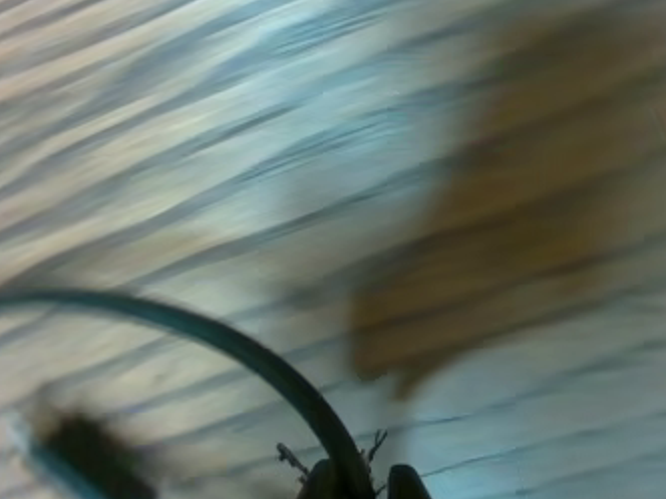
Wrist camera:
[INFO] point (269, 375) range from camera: 11 cm
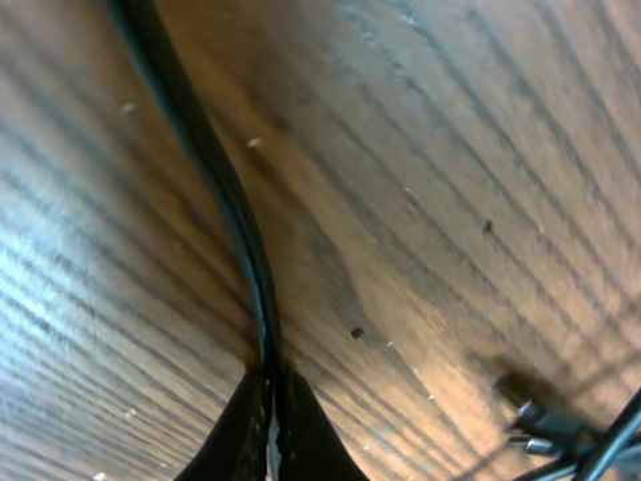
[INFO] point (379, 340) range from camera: 10 cm
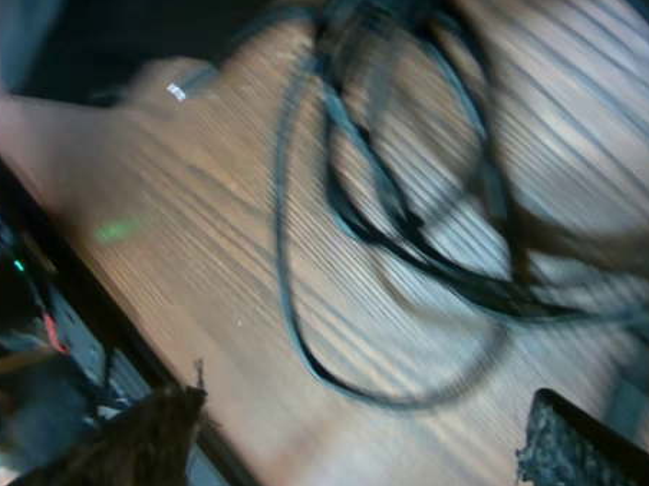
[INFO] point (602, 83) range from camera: 11 cm
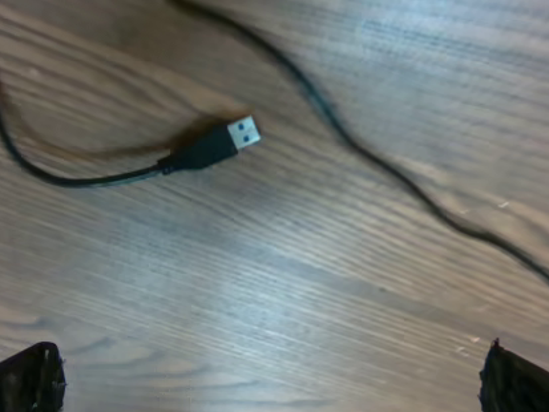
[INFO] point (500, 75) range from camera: 19 cm
